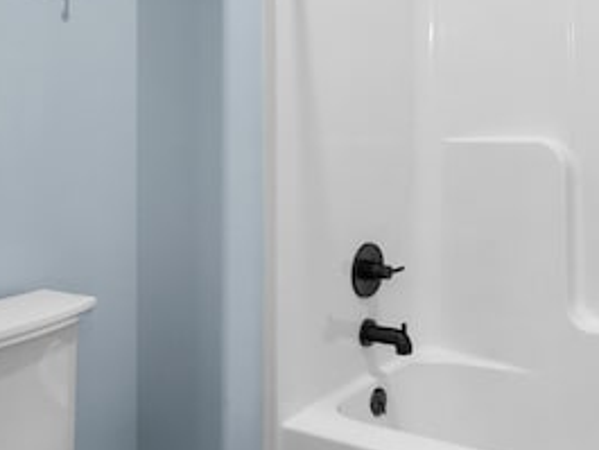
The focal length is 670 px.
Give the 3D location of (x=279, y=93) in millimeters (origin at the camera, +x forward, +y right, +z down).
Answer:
(1743, -44, -341)

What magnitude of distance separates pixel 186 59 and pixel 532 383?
139 cm

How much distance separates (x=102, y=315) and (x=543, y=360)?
1256 millimetres

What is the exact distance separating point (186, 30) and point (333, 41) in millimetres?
406

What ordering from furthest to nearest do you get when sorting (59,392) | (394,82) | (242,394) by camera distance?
(394,82)
(242,394)
(59,392)

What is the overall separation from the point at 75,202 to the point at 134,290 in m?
0.27

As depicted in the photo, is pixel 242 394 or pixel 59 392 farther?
pixel 242 394

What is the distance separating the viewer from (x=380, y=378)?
2.09 meters

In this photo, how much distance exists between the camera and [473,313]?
7.17 feet

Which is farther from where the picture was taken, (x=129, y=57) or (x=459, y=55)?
(x=459, y=55)

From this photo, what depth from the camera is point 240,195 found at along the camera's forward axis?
1.72 m

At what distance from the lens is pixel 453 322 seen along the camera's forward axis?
7.35 ft

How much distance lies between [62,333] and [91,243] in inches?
11.0

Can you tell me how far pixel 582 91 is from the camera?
189cm

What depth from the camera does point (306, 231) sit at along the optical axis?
1.85 meters

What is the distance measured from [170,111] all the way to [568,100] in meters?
1.15

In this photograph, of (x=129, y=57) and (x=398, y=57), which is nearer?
(x=129, y=57)

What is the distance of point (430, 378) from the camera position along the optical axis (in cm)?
218

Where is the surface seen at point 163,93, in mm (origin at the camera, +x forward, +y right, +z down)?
(1744, -323, -333)

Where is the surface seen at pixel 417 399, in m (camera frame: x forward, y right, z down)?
(2.16, 0.38, 0.55)

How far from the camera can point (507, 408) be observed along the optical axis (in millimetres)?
2094

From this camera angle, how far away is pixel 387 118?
2.11m

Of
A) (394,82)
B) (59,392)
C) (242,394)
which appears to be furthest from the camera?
(394,82)
